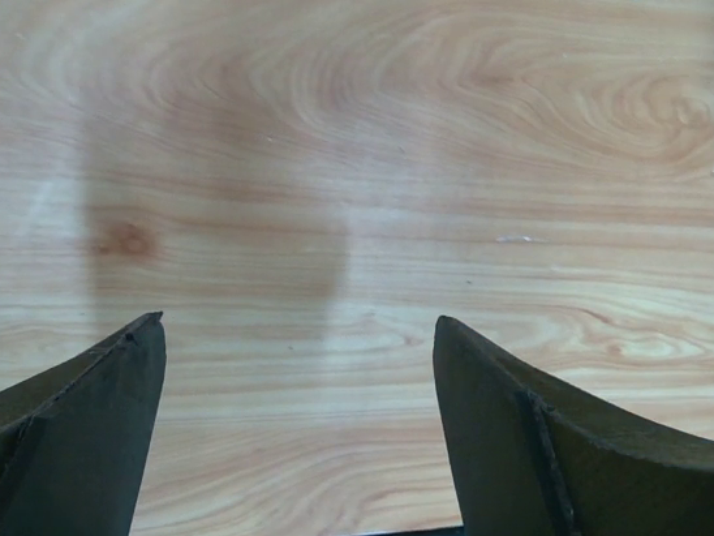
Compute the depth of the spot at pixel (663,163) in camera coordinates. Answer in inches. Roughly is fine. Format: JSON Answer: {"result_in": 9}
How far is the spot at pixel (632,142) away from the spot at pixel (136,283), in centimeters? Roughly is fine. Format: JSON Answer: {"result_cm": 18}
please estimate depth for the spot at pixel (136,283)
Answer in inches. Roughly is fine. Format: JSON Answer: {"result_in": 7}
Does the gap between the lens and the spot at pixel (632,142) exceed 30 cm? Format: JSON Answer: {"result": false}
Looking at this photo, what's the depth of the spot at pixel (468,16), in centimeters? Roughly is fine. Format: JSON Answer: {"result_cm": 18}
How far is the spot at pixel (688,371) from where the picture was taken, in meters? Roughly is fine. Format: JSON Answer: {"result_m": 0.25}
